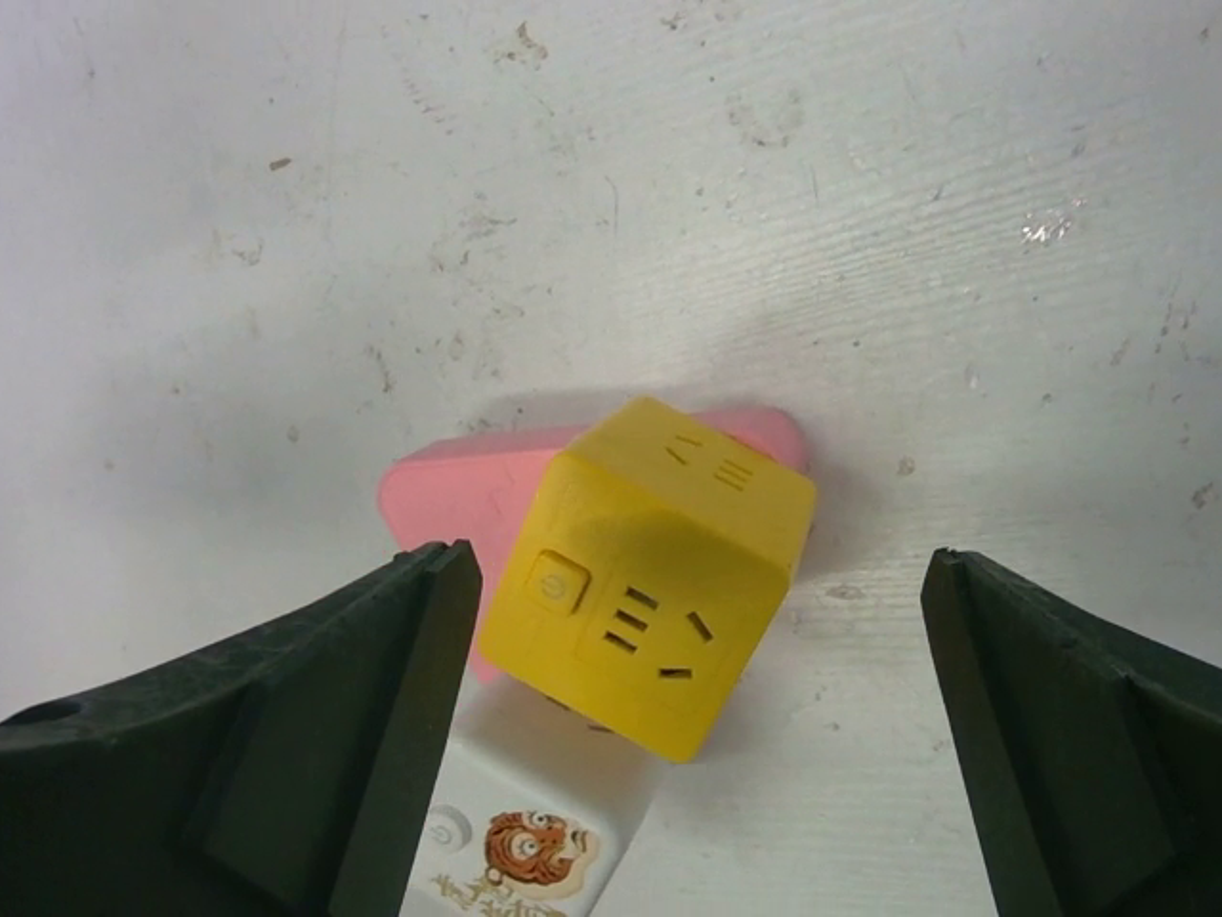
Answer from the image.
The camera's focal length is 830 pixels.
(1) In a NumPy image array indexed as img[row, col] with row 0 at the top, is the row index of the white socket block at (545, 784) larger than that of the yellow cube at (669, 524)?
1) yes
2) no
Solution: 1
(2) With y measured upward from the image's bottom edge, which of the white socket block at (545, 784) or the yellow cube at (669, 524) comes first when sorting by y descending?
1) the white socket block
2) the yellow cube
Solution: 2
